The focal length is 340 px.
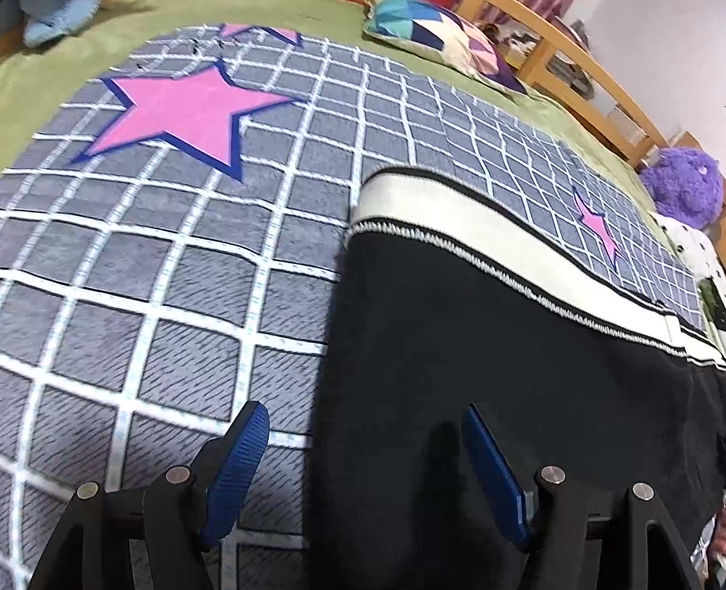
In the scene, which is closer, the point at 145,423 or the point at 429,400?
the point at 145,423

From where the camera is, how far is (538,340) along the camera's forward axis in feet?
0.518

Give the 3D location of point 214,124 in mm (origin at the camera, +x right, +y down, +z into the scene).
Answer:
(-102, -120, 197)

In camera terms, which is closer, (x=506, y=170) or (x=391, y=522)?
(x=391, y=522)

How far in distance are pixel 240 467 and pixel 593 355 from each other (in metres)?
0.191

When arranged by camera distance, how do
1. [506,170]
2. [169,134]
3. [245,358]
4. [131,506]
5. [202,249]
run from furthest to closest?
[506,170]
[169,134]
[202,249]
[245,358]
[131,506]

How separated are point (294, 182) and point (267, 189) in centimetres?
1.8

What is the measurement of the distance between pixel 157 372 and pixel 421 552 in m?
0.113

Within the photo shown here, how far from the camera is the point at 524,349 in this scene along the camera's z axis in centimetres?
15.2

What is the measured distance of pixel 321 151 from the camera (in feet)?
0.708

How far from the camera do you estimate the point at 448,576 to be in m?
0.083

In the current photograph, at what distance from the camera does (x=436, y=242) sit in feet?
0.535

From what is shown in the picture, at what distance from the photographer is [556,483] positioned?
0.206 ft

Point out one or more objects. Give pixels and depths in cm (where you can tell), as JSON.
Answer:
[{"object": "grey checked blanket", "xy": [153, 296], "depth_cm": 12.1}, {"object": "black pants", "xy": [509, 378], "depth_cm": 14.1}, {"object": "purple plush", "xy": [685, 186]}, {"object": "bed", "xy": [16, 104]}, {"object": "patchwork pillow", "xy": [438, 38], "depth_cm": 51.1}]

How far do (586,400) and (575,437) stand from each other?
2.5 cm

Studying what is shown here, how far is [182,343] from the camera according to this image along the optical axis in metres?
0.116

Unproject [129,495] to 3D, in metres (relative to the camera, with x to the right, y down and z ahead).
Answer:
(-0.059, 0.048, 0.058)

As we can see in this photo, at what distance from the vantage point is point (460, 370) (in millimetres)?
135
